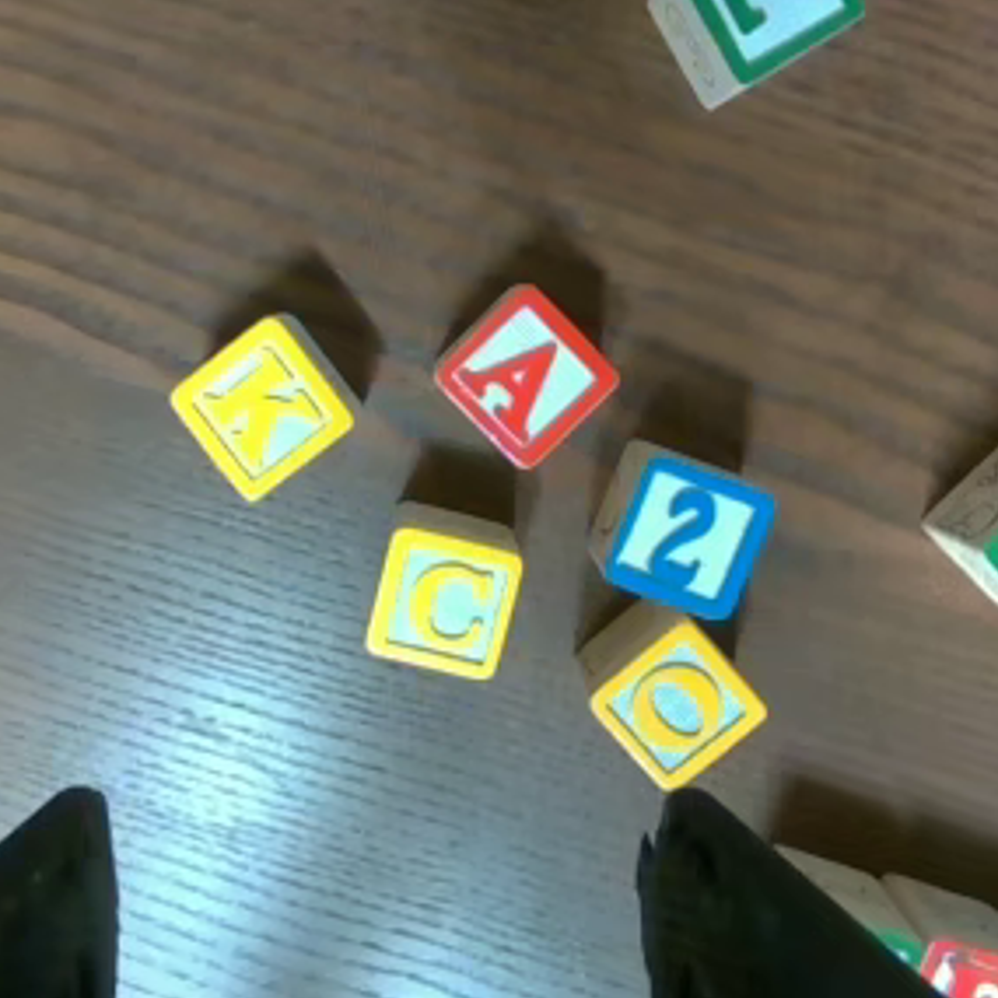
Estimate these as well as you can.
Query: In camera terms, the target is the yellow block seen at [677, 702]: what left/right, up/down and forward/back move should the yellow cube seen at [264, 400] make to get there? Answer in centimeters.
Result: 9.1 to the right; 6.7 down; 0.6 forward
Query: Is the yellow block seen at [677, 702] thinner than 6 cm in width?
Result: yes
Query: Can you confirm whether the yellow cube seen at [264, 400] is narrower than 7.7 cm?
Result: yes
